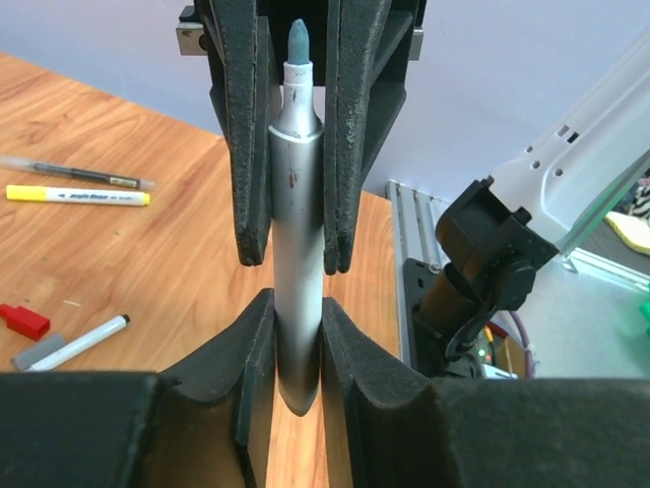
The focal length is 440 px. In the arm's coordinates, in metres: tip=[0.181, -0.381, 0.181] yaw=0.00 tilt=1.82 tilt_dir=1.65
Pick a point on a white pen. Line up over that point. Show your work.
White pen: pixel (26, 193)
Spot straight below the gripper: (297, 302)
Gap right in the picture ≈ -0.211 m
Gap up in the picture ≈ 0.229 m
Picture right, in the arm's axes = (cos(yaw), sin(yaw)) = (cos(0.00), sin(0.00)) = (1.000, 0.000)
Picture up, in the arm's axes = (-sin(yaw), cos(yaw)) = (0.000, 1.000)
Move = gap right * picture right + gap up * picture up = -0.211 * (1.000, 0.000) + 0.229 * (0.000, 1.000) = (-0.211, 0.229) m
Target = tip + move = (0.181, -0.381) + (-0.211, 0.229) = (-0.030, -0.152) m
Length of the move = sqrt((-0.211)^2 + 0.229^2) = 0.311 m
Lined up already (within 0.02 m)? 0.311 >= 0.02, so no
